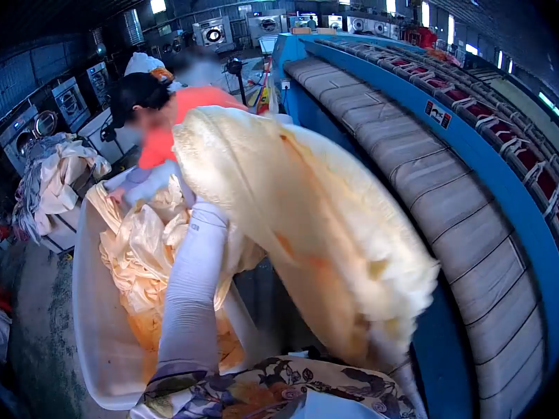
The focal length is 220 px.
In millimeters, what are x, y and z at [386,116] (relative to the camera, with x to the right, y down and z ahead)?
(533, -449, 884)

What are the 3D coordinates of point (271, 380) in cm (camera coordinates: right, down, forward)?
(-0.6, 21.7, 20.7)

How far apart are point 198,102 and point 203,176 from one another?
55.4 cm

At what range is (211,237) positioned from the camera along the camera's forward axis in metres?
0.312

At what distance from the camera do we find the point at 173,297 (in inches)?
10.80

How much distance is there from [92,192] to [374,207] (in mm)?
1436

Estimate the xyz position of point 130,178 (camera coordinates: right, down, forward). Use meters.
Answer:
(-0.788, -0.163, 0.932)

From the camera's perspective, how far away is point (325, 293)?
0.341 meters

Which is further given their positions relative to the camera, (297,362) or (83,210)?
(83,210)

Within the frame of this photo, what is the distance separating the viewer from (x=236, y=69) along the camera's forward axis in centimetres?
167.4

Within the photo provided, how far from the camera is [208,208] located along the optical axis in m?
0.322

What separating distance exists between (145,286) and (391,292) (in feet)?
3.377

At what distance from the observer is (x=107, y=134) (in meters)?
0.560

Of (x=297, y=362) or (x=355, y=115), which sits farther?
(x=355, y=115)

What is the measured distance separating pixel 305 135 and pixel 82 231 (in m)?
1.229

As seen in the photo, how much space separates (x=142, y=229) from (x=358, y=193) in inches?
39.77

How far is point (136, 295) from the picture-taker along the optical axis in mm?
859

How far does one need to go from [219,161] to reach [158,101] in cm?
57.4

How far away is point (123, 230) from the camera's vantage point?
36.32 inches

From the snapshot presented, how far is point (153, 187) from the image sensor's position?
43.79 inches
